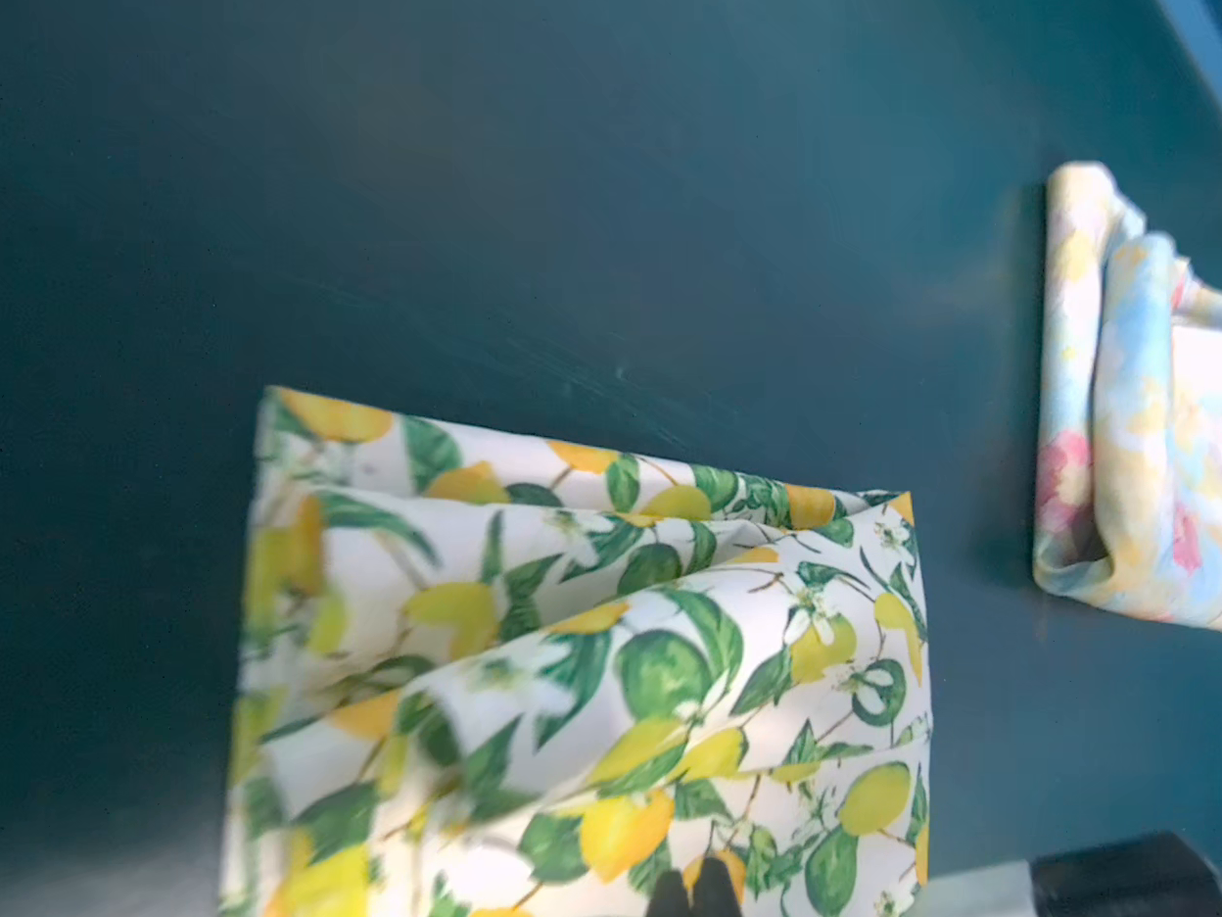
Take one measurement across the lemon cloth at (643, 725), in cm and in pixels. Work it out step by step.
Physical size ≈ 17.3 cm
Edges: (236, 714), (929, 733)
Apparent size = √((929 - 236)² + (733 - 714)²) = 693 px
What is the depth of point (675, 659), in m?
0.13
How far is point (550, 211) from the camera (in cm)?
15.8
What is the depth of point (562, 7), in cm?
16.0
